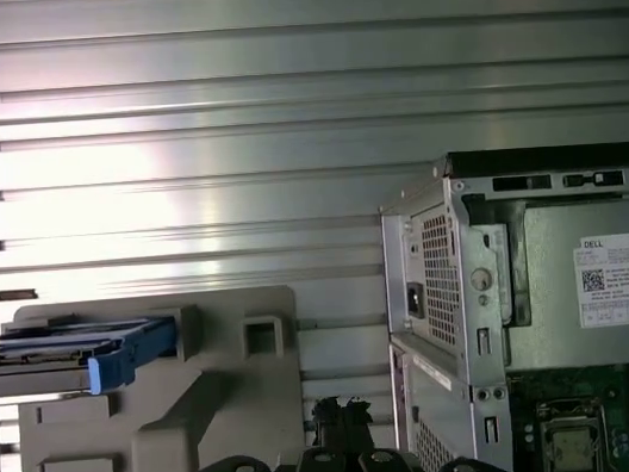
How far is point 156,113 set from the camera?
1.233ft

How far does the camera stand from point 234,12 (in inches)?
15.08

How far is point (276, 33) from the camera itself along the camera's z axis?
383mm

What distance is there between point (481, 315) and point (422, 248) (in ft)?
0.367

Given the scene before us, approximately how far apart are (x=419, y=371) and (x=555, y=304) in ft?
0.314

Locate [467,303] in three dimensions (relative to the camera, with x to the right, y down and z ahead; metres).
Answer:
(0.066, 0.029, 0.203)

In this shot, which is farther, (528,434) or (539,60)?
(539,60)

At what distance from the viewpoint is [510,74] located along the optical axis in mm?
389

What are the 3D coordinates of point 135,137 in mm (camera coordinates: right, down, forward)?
(-143, -78, 374)

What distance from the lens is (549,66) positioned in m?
0.391

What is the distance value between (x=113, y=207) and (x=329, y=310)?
189 mm

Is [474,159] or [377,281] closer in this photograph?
[474,159]

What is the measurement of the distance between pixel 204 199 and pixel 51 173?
0.123 metres

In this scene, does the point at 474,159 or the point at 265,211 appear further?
the point at 265,211

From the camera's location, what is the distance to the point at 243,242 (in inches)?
14.64

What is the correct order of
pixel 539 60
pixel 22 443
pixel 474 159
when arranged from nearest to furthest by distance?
pixel 474 159 → pixel 22 443 → pixel 539 60

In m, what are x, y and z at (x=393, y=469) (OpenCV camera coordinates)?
(0.019, 0.055, 0.111)

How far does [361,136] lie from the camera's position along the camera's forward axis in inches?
15.00

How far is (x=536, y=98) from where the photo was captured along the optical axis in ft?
1.275

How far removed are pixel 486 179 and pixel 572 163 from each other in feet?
0.131

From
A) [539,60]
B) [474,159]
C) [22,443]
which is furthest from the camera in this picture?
[539,60]

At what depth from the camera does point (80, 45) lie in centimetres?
37.7

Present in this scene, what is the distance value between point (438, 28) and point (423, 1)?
25 millimetres
